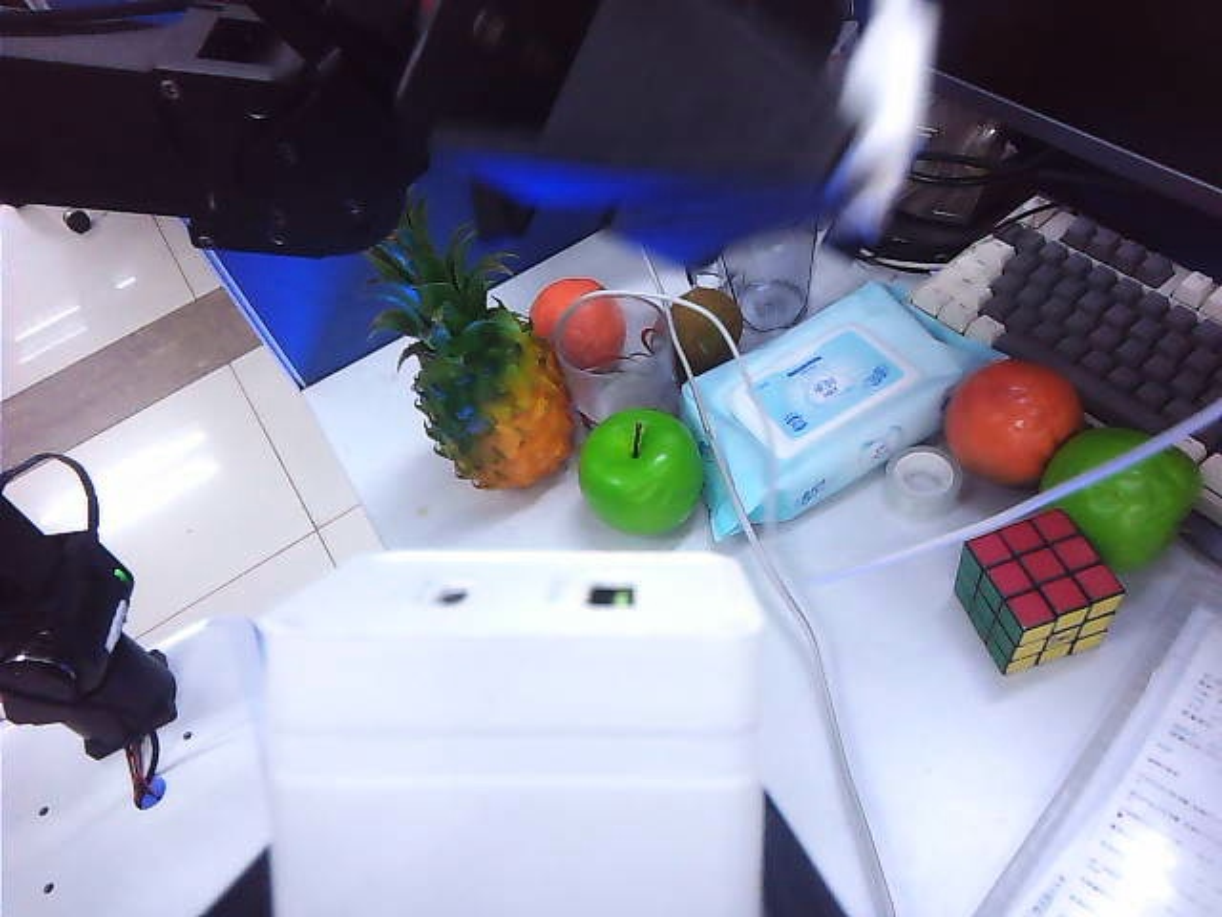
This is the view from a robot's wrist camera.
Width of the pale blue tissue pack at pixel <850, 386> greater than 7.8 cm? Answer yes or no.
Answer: yes
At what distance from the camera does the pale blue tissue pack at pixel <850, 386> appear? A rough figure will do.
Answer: 57 cm
